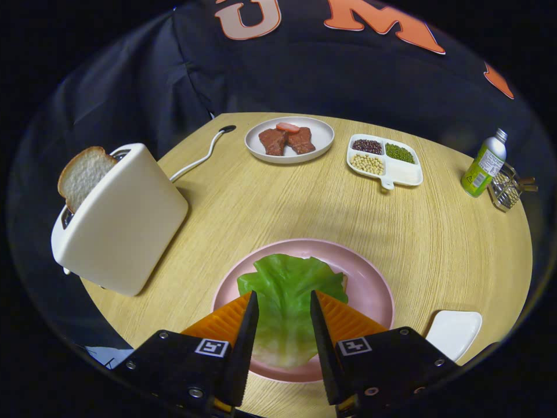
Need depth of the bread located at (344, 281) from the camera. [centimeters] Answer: Looks like 19.1 centimeters.
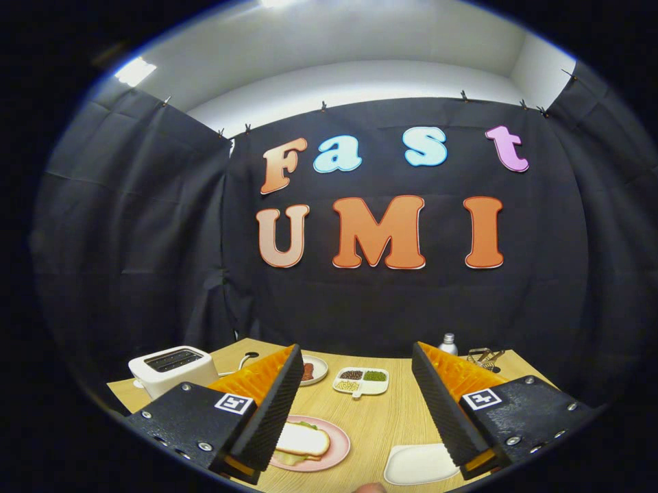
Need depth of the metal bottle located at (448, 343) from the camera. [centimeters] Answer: Looks like 46.3 centimeters.
